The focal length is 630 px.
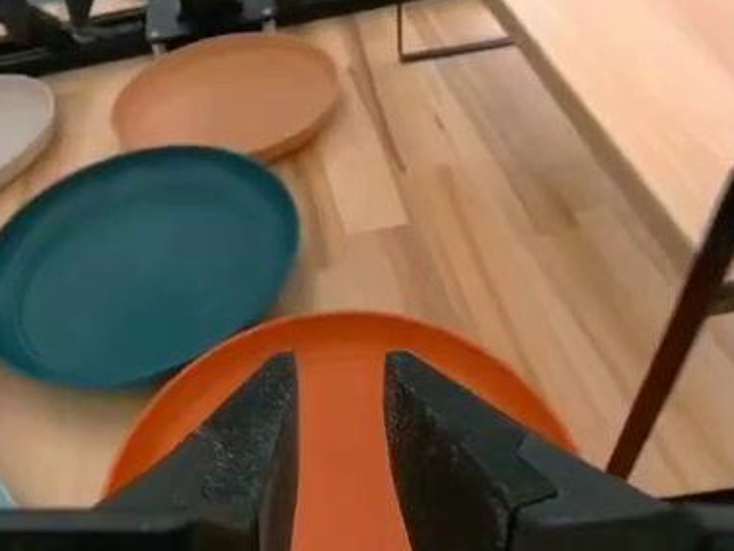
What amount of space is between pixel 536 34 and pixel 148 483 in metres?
0.251

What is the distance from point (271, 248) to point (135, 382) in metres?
0.116

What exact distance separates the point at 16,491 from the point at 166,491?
0.292 metres

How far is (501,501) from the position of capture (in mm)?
65

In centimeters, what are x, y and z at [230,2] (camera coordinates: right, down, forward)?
(-13.1, -26.2, 58.8)

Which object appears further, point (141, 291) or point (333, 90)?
point (333, 90)

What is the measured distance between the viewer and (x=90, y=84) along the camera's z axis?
22.08 inches

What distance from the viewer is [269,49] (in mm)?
565

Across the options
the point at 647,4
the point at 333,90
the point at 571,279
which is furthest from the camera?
the point at 333,90

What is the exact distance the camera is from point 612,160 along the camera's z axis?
216mm

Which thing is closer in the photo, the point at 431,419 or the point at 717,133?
the point at 431,419

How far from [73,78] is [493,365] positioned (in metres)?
0.491

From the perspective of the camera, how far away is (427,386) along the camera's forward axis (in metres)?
0.093

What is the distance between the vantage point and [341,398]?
0.318 metres

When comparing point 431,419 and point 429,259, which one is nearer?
point 431,419

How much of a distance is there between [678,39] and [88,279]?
334mm

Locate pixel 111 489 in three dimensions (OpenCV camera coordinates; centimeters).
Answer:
(-11.4, 9.6, 27.2)

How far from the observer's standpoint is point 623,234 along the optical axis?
1.282 feet

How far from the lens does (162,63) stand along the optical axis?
55.0 cm

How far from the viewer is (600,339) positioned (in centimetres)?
34.0

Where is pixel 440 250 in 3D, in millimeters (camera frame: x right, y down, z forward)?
(44, -16, 391)

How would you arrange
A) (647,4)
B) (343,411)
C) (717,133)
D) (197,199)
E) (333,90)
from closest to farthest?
(717,133) < (647,4) < (343,411) < (197,199) < (333,90)

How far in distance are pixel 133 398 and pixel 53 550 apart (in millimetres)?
318
